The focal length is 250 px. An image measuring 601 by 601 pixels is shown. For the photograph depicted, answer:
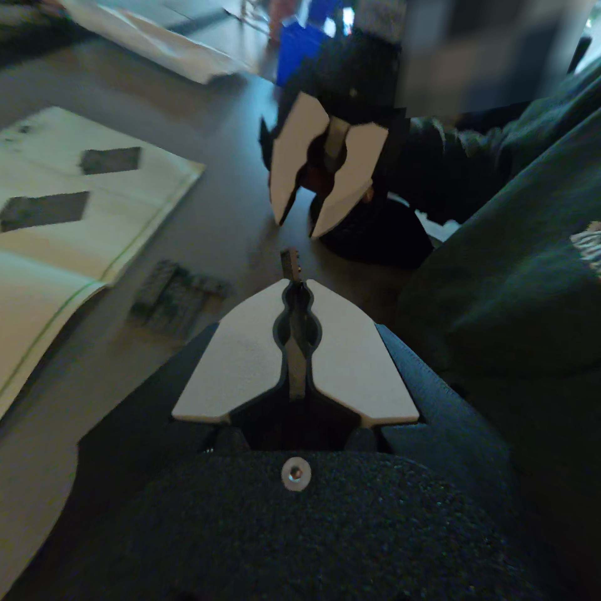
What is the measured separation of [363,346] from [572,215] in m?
0.20

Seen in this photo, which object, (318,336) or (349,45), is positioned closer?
(318,336)

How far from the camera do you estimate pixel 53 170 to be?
0.817 ft

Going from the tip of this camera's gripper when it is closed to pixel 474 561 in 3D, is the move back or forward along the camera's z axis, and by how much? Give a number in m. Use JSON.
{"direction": "back", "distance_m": 0.105}

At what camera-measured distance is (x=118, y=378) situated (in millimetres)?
181

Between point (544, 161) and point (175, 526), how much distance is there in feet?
1.05

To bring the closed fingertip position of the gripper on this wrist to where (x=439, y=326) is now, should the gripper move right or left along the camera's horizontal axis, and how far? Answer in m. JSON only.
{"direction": "right", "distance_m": 0.128}

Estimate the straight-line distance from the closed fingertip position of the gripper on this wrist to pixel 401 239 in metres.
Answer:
0.26

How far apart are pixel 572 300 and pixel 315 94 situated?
8.34 inches

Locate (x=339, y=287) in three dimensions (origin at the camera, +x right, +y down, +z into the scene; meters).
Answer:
(0.046, -0.015, 0.295)

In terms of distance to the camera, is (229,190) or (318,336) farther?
(229,190)

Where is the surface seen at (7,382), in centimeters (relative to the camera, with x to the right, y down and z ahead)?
(-17.8, 5.0, 15.3)

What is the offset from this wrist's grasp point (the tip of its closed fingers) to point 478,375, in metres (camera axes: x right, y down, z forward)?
(0.130, 0.064, 0.039)

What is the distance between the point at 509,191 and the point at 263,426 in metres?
0.28

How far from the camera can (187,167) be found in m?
0.31

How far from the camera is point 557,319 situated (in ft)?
0.51

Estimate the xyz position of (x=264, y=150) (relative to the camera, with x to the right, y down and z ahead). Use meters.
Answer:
(-0.053, -0.220, 0.370)

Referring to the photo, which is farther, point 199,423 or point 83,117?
point 83,117

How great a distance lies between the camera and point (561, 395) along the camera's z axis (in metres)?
0.14

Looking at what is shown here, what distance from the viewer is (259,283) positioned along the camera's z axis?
262 mm

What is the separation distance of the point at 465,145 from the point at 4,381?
48.4 cm

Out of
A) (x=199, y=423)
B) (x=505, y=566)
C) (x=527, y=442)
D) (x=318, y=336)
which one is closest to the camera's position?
(x=505, y=566)

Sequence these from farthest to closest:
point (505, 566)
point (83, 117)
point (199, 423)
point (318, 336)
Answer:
point (83, 117), point (318, 336), point (199, 423), point (505, 566)

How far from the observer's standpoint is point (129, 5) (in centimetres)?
57.4

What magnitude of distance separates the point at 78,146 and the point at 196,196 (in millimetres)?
130

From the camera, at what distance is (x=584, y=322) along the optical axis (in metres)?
0.14

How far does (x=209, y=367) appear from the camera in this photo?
0.08m
